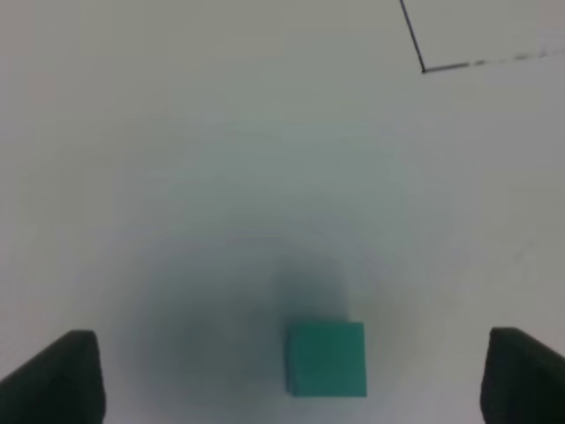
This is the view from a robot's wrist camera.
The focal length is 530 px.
The teal cube is located 0.171 m from the end effector's fingertips.
